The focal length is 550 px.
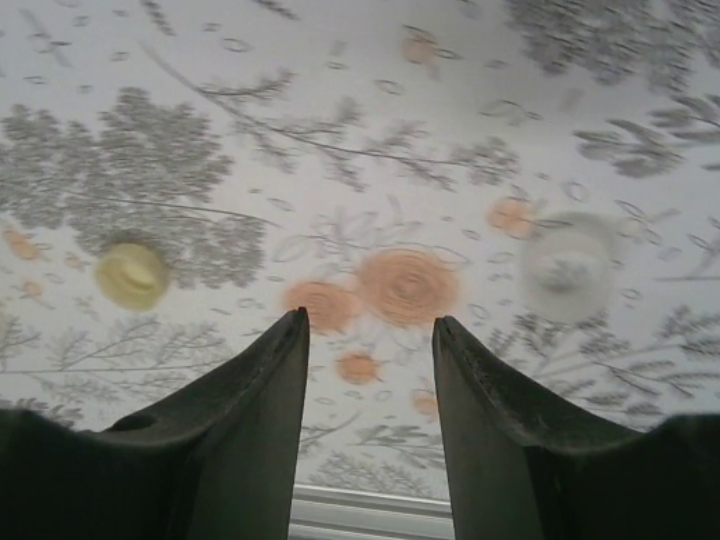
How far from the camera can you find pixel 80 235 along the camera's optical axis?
0.241 m

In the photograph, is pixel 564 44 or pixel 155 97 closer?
pixel 564 44

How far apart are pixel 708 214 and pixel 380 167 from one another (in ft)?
0.362

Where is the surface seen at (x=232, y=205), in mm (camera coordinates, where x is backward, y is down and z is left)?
(-213, -25, 50)

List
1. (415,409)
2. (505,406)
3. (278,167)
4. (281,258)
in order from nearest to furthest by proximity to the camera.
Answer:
1. (505,406)
2. (278,167)
3. (281,258)
4. (415,409)

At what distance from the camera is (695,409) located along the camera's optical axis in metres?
0.226

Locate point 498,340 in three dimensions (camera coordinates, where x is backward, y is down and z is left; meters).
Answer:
(-0.226, 0.029, -0.058)

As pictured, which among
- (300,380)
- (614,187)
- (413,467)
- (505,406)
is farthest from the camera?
(413,467)

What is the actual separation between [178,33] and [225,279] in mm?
102

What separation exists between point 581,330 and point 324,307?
0.106 meters

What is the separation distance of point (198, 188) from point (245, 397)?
0.142 meters

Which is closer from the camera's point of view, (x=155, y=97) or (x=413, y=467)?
(x=155, y=97)

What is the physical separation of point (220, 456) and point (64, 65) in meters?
0.181

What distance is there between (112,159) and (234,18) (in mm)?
80

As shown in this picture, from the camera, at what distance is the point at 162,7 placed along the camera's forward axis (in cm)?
17.2

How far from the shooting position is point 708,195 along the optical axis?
171 mm

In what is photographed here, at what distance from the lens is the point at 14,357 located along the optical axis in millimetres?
309

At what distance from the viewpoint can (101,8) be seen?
0.177 m

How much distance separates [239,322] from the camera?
25.3cm

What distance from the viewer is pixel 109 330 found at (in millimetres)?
277

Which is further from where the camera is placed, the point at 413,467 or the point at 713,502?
the point at 413,467

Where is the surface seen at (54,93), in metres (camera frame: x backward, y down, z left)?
(-0.200, -0.065, 0.113)

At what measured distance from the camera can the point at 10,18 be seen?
186 millimetres
